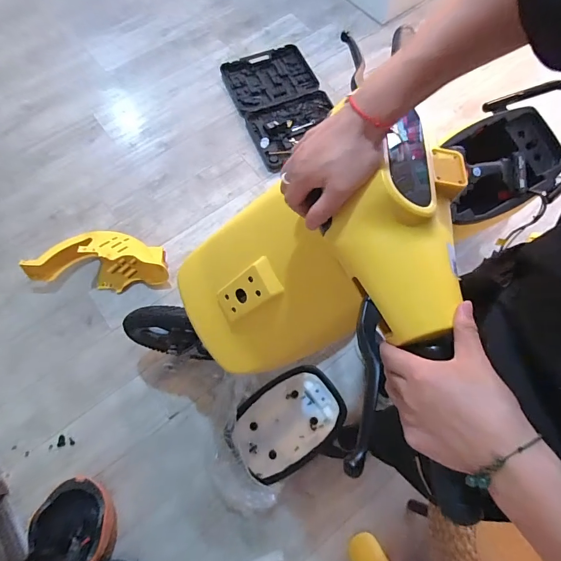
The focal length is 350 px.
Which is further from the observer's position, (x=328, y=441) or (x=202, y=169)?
(x=202, y=169)

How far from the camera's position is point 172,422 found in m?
1.167

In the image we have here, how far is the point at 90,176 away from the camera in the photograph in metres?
1.482

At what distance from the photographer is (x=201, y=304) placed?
0.615 m

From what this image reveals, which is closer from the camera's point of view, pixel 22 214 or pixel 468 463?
pixel 468 463

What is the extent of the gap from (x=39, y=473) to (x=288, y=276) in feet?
3.727

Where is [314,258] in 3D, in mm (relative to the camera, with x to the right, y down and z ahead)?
(46, -30, 485)

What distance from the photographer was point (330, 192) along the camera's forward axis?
33.4cm

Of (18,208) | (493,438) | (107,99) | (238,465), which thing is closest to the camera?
(493,438)

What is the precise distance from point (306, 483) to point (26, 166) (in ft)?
5.331

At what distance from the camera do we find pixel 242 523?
1079 millimetres

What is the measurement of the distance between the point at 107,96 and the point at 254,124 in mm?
707

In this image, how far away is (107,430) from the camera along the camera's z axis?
1166mm

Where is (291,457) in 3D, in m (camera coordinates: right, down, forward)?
(0.033, 0.538, 1.078)

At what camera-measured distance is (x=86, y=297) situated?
132.5 centimetres

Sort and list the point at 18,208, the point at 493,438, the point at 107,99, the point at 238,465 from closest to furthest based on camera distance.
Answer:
the point at 493,438
the point at 238,465
the point at 18,208
the point at 107,99

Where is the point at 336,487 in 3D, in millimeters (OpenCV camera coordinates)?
(175, 645, 1105)

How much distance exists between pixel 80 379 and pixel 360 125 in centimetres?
130.3

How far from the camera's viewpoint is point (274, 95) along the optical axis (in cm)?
167.6

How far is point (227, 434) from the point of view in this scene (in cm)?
108.0

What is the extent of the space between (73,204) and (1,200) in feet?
0.873

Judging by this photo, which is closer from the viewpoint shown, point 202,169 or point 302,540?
point 302,540

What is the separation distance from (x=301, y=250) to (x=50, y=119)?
166.0cm
